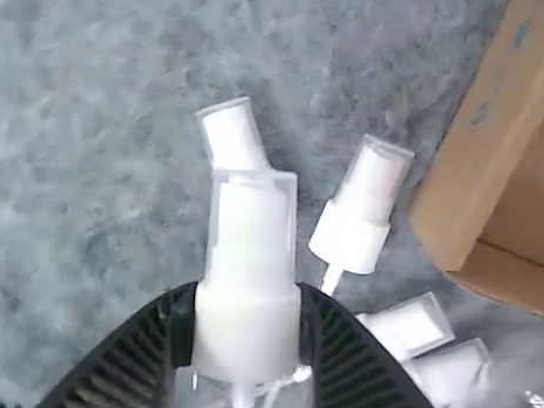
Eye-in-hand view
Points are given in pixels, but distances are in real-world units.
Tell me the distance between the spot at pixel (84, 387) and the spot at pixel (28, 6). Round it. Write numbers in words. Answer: Fifteen centimetres.
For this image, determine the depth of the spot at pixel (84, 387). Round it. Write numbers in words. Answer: Nine centimetres.
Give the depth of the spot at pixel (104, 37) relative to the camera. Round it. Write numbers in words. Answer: Nineteen centimetres.
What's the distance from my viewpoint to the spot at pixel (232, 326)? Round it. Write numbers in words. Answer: Twelve centimetres.
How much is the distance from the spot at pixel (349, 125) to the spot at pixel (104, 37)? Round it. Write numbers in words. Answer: Nine centimetres.
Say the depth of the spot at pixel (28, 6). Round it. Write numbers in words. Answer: Nineteen centimetres.
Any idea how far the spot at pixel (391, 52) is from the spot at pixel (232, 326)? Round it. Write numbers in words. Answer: Eleven centimetres.
